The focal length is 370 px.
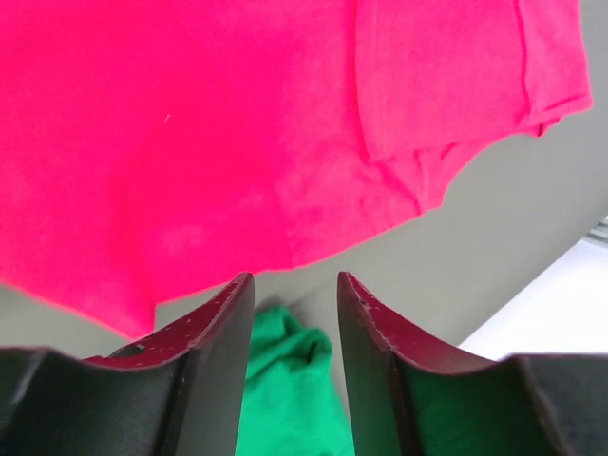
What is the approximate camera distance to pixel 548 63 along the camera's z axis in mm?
319

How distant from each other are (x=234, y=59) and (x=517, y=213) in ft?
1.116

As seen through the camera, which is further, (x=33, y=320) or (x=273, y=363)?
(x=273, y=363)

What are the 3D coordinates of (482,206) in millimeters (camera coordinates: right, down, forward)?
(173, -24, 359)

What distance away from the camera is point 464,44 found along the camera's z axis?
0.269 metres

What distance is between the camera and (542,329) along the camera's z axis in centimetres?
48.1

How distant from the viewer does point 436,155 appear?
295 mm

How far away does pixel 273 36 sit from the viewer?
0.201m

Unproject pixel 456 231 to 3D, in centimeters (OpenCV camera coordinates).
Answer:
(14.5, 0.0, 35.2)

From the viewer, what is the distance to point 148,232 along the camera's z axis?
205 mm

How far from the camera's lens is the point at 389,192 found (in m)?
0.282

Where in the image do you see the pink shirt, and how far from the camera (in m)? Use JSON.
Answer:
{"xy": [189, 142], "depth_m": 0.199}

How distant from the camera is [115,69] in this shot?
17.1 cm

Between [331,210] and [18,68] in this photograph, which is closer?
[18,68]

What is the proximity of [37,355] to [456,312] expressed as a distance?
42.6 cm

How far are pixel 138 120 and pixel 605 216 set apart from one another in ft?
2.023

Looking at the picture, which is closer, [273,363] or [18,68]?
[18,68]

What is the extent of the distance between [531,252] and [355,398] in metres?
0.433
